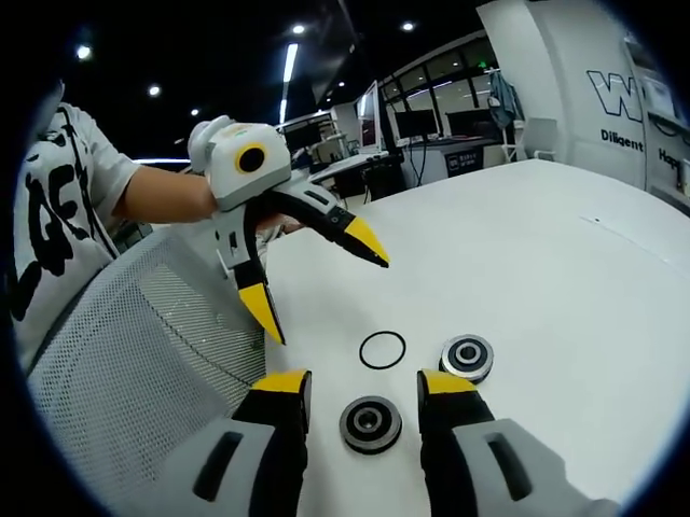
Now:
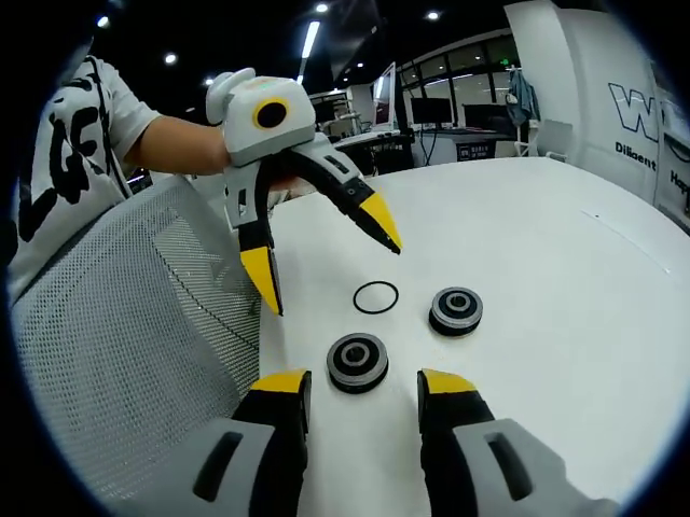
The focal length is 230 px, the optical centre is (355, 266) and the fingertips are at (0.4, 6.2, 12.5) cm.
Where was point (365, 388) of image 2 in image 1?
[379, 450]
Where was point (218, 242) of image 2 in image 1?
[213, 292]
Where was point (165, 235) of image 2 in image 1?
[159, 292]
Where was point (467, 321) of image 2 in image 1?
[478, 372]
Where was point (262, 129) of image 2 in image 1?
[244, 174]
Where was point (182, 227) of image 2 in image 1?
[176, 282]
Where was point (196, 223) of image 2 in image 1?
[189, 275]
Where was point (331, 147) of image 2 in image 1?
[309, 181]
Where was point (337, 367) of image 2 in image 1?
[351, 432]
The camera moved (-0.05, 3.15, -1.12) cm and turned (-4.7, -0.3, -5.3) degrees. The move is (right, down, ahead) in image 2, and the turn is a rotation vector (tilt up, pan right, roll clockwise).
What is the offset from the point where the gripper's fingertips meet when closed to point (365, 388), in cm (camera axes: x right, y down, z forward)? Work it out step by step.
In image 1: (379, 450)
Lens distortion: too large to triangulate
Depth ≈ 13.5 cm
Right of the camera ≈ 0.7 cm
Down from the camera ≈ 8.0 cm
From the fingertips = (right, down, depth) - fingertips = (0.7, 8.0, 13.5) - (0.4, 6.2, 12.5) = (0.3, 1.8, 1.0) cm
Is that point where the fingertips would close? no
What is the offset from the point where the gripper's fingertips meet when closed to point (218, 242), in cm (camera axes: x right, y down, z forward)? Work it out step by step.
In image 1: (213, 292)
Lens distortion: too large to triangulate
Depth ≈ 25.8 cm
Right of the camera ≈ -17.7 cm
Down from the camera ≈ -3.0 cm
From the fingertips = (right, down, depth) - fingertips = (-17.7, -3.0, 25.8) - (0.4, 6.2, 12.5) = (-18.1, -9.2, 13.3) cm
Is that point where the fingertips would close? no
